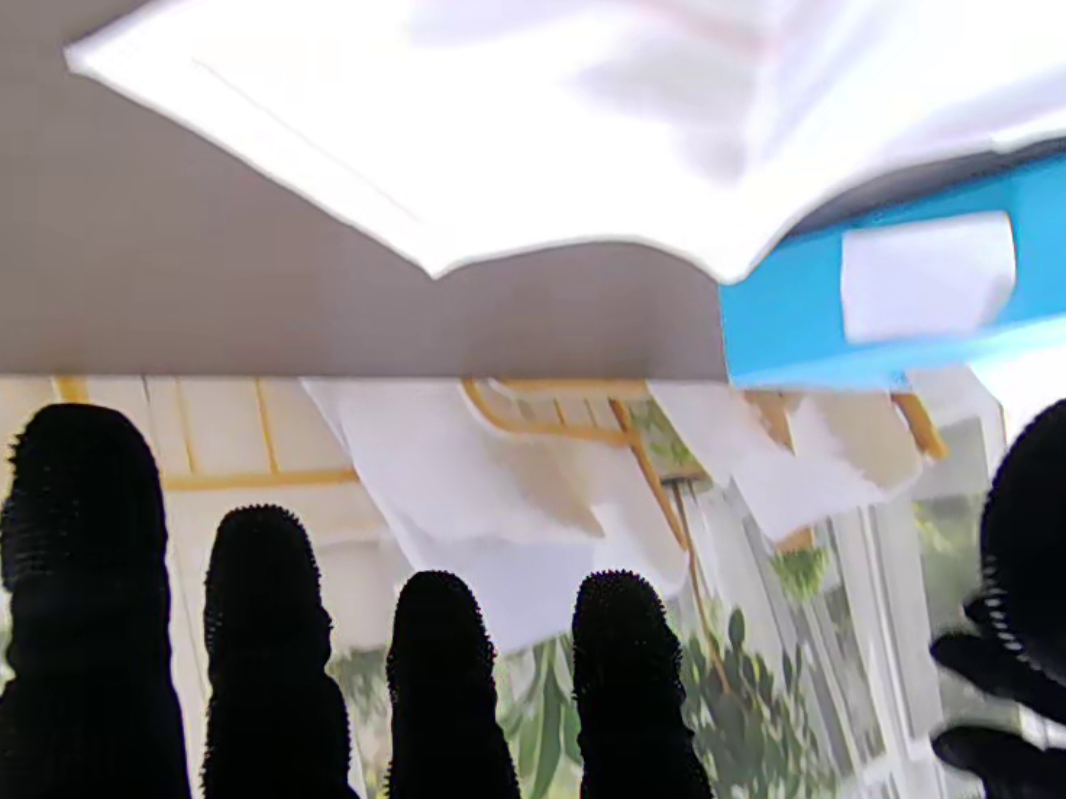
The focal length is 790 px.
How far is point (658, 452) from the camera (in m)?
0.79
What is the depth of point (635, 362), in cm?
65.5
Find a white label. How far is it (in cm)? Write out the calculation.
Location: (929, 274)
Edges: (923, 221), (933, 337)
Size in pixels = √((933 − 923)² + (337 − 221)²) = 116 px
True size ≈ 4.4 cm
Distance = focal length × true size ÷ size in pixels = 790 × 4.4 ÷ 116 = 30.0 cm
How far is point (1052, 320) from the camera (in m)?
0.27
